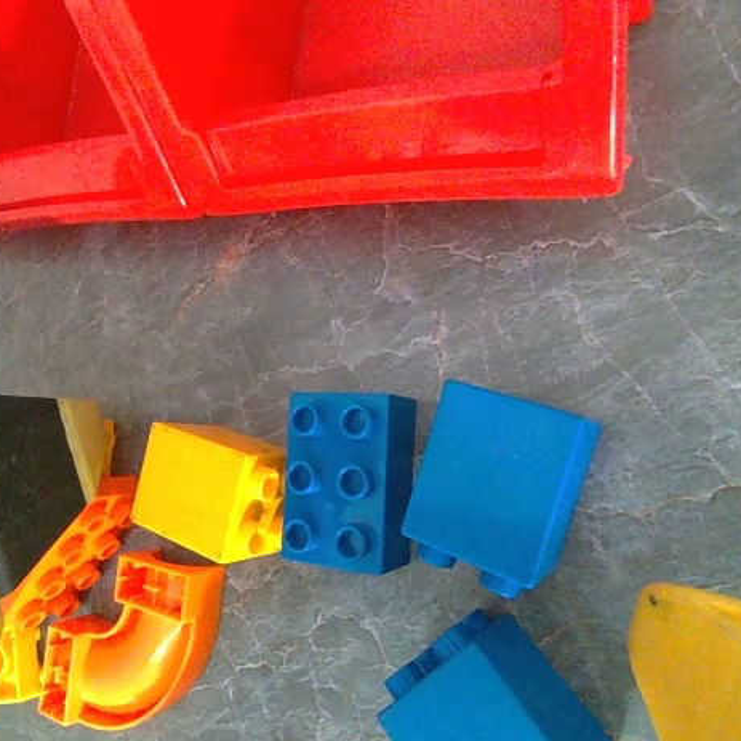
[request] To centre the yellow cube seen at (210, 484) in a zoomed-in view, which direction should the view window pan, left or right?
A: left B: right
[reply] A
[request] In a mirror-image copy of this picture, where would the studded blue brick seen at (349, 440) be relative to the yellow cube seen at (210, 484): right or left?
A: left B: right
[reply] A
